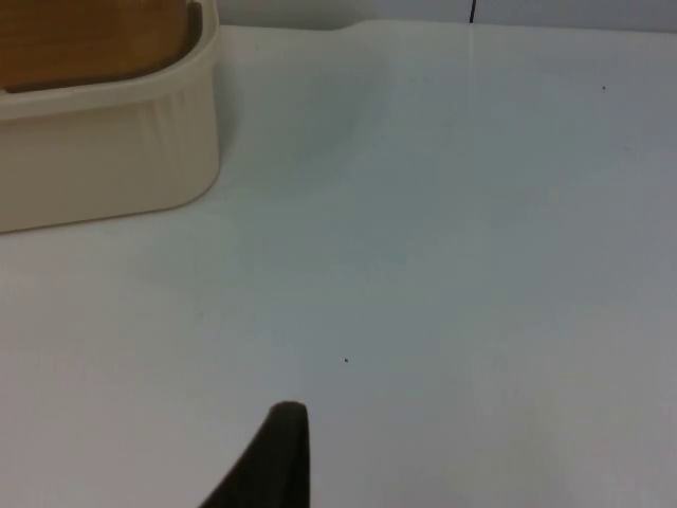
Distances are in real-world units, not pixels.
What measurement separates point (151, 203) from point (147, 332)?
0.118 m

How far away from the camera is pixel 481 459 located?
0.399 meters

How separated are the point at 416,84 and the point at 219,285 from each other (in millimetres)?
313

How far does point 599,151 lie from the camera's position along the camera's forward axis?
1.934ft

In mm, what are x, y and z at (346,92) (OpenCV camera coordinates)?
(9, -180, 645)

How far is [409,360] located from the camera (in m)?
0.444

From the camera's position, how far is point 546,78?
665 mm

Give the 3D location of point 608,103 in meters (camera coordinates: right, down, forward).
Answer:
(0.266, -0.166, 0.637)

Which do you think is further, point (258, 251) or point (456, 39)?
point (456, 39)

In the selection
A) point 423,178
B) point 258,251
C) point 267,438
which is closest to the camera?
point 267,438

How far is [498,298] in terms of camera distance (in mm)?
479

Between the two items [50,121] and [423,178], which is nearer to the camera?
[50,121]

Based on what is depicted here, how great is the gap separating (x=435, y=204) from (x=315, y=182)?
0.344ft

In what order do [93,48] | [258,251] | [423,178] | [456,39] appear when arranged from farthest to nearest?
[456,39]
[423,178]
[258,251]
[93,48]

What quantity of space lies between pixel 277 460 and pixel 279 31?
69.7cm

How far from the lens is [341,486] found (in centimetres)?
38.7

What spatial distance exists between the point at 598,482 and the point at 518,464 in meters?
0.047

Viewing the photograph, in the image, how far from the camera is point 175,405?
41.9 centimetres

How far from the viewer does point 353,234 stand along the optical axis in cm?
52.0

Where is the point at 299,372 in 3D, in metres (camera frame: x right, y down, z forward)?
(-0.025, 0.068, 0.437)

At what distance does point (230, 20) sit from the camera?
0.757 m

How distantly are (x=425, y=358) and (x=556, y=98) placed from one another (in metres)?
0.341
